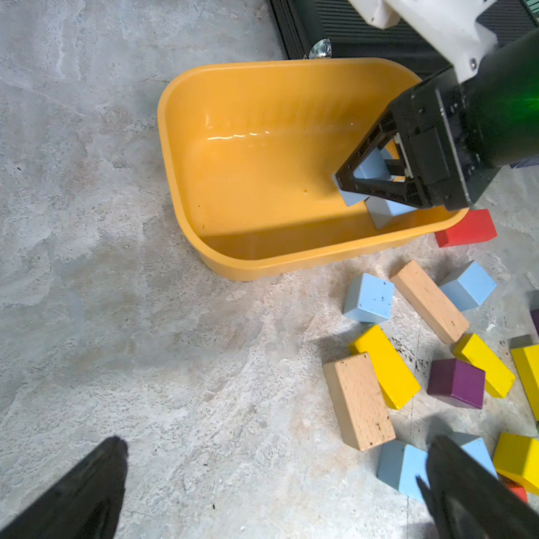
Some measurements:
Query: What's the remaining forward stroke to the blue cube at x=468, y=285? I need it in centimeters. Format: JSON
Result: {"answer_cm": 17.1}
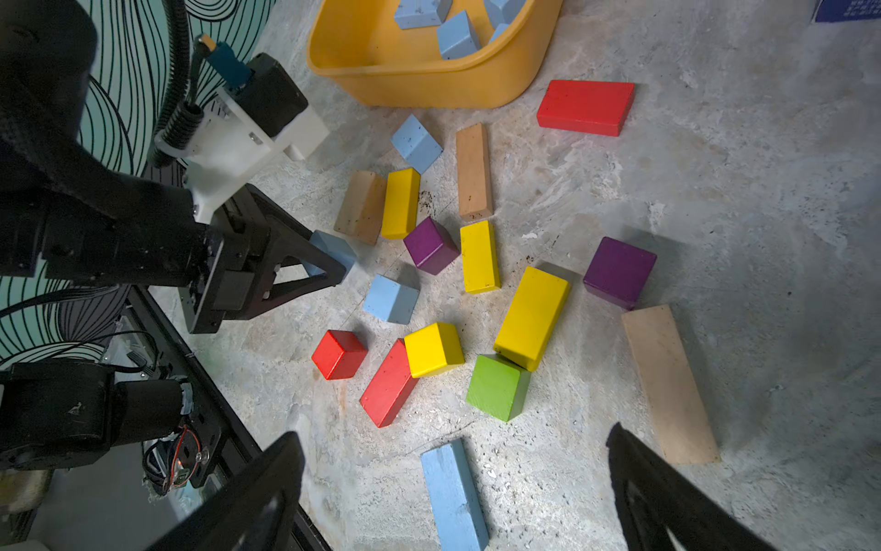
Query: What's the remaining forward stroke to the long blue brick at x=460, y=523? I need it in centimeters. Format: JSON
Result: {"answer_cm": 5.0}
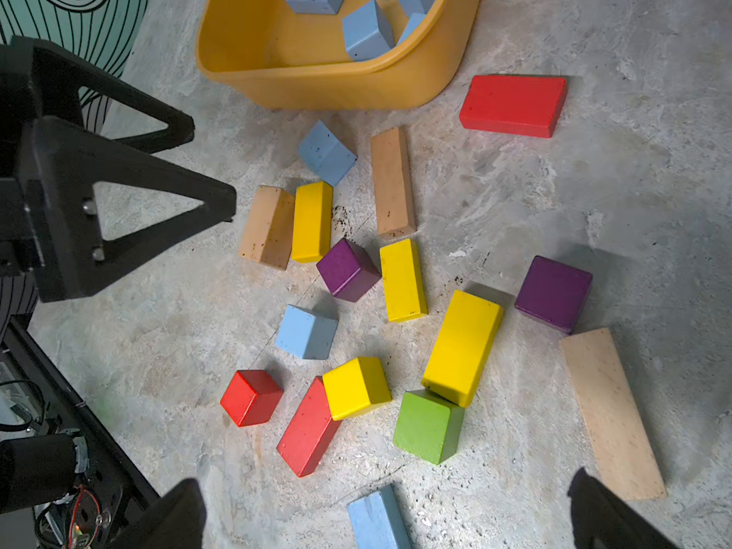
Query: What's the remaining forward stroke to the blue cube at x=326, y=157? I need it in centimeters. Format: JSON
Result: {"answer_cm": 23.3}
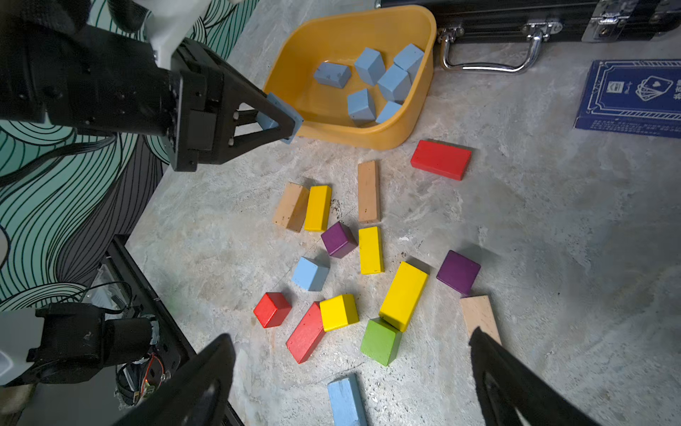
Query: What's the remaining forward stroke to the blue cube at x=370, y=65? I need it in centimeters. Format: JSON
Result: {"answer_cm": 32.1}
